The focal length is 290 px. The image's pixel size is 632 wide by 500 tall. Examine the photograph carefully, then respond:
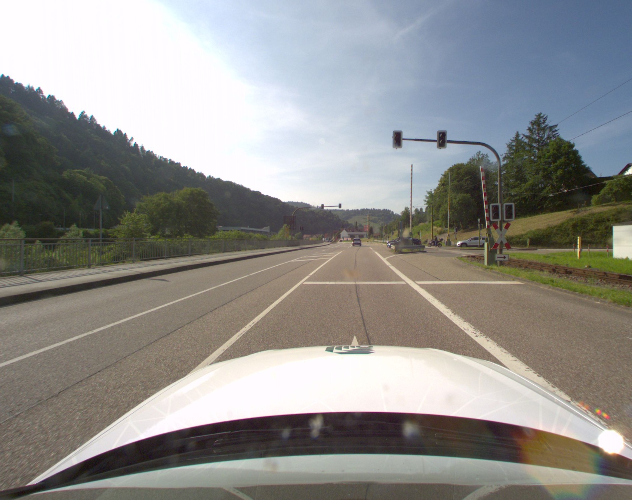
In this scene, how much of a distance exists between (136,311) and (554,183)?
67327mm

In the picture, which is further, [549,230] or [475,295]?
[549,230]

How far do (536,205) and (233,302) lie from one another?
2681 inches

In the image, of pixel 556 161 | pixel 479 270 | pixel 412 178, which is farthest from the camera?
pixel 556 161

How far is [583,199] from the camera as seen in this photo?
49915 mm

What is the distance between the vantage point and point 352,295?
761 cm

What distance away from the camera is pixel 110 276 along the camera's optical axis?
1098 cm

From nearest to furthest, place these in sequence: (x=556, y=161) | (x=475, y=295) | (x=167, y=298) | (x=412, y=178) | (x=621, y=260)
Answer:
(x=475, y=295), (x=167, y=298), (x=621, y=260), (x=412, y=178), (x=556, y=161)

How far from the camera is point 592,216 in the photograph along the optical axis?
3846 centimetres

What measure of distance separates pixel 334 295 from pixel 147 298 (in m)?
4.73

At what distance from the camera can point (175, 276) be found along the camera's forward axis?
12419 millimetres

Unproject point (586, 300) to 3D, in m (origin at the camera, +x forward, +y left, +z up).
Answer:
(6.19, -6.25, -1.15)

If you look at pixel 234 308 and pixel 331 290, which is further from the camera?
pixel 331 290

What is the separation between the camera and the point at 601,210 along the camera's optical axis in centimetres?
3961

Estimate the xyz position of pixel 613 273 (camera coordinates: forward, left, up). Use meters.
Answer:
(10.63, -12.01, -0.97)

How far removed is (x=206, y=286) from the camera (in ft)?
31.2

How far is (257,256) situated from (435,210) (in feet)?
208

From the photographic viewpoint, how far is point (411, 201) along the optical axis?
1122 inches

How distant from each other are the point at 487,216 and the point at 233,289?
471 inches

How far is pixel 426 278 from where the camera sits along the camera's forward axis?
1009 centimetres

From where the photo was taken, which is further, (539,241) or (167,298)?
(539,241)

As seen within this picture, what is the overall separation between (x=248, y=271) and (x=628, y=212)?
52211 mm

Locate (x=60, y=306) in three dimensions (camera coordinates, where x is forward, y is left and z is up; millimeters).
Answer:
(7260, 5656, -1233)
